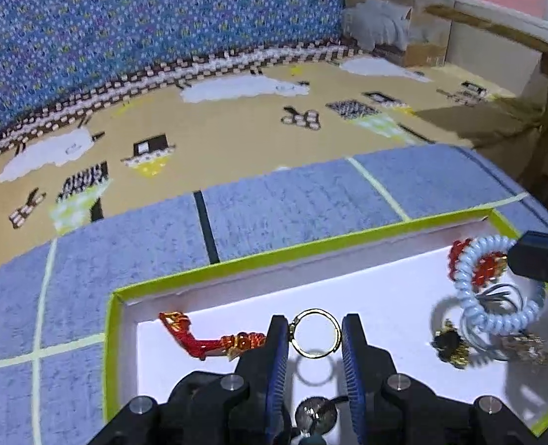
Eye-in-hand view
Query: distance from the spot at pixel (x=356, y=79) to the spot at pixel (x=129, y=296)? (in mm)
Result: About 859 millimetres apart.
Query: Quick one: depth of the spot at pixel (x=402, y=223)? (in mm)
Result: Looks like 188 millimetres.
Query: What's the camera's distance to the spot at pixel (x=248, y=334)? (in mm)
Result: 163 millimetres.
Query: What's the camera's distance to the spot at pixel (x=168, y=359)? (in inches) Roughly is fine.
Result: Its depth is about 6 inches.
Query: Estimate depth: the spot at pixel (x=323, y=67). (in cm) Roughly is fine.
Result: It's about 94 centimetres away.
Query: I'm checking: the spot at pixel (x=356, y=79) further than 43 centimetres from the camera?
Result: yes
